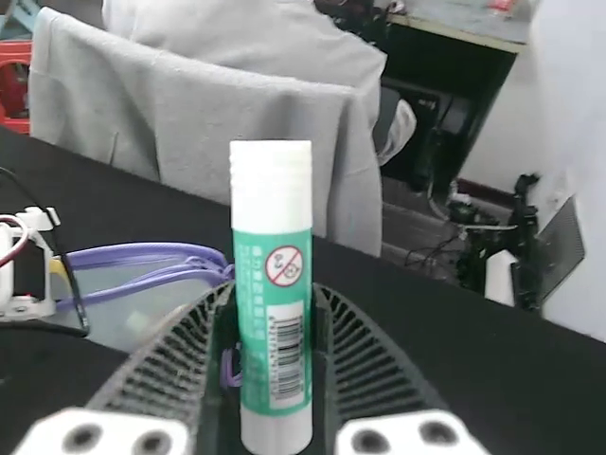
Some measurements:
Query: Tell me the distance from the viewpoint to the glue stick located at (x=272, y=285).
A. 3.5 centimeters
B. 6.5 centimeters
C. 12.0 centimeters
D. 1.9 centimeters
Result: C
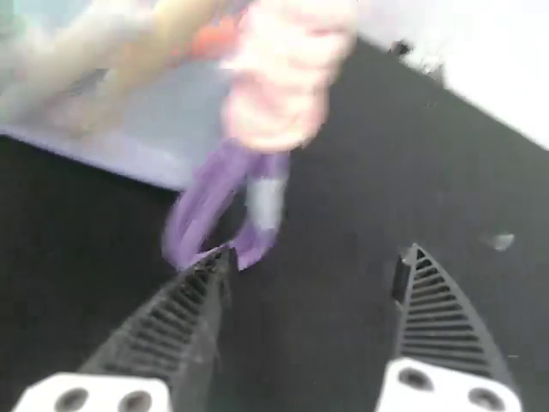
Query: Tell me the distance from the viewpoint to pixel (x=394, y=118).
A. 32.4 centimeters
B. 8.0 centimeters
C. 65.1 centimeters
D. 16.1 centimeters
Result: A
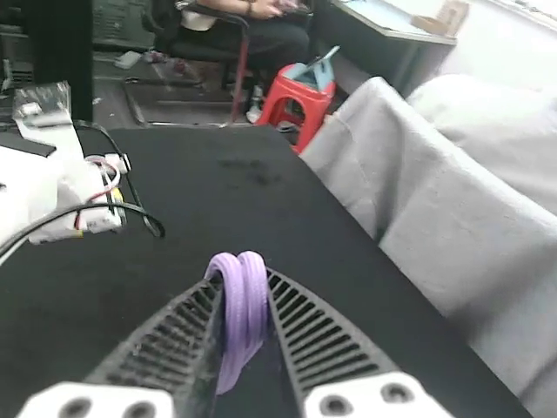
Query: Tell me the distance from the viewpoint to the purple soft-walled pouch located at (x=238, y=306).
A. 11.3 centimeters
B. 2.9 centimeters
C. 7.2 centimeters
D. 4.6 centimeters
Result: A
